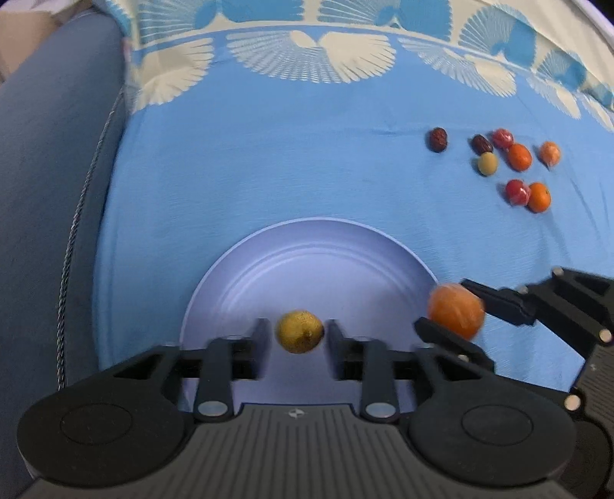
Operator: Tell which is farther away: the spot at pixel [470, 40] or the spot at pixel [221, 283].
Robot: the spot at pixel [470, 40]
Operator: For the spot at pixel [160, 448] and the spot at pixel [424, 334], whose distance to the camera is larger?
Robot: the spot at pixel [424, 334]
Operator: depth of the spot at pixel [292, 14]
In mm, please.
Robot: about 344 mm
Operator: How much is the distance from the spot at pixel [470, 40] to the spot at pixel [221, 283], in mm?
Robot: about 667 mm
